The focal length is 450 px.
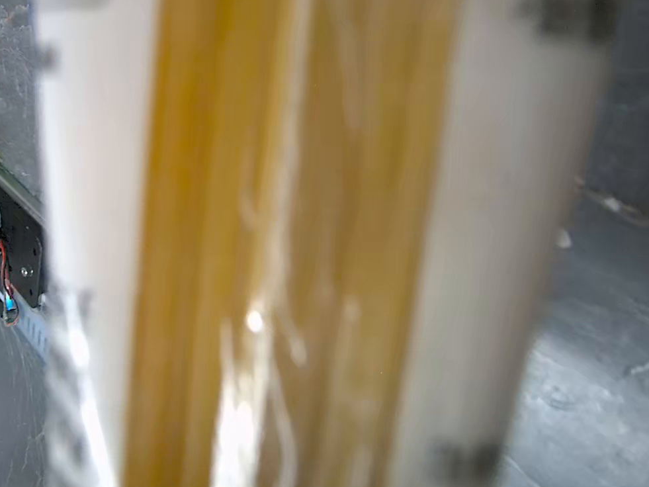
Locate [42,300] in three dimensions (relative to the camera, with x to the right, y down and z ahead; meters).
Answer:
(-0.252, 0.048, 0.354)

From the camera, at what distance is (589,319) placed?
0.17 metres

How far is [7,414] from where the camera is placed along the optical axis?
0.43 metres

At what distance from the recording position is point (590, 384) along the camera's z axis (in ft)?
0.57

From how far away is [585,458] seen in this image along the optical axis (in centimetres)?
17.9

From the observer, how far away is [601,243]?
16.7cm

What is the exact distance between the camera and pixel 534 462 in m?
0.19

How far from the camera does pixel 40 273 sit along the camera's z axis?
34.2 cm

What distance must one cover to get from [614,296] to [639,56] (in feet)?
0.23

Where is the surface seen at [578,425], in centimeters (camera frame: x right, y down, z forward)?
(8.6, 6.0, 17.9)

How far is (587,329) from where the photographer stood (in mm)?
172

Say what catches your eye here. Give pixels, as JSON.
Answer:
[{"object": "pack", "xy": [308, 264]}]
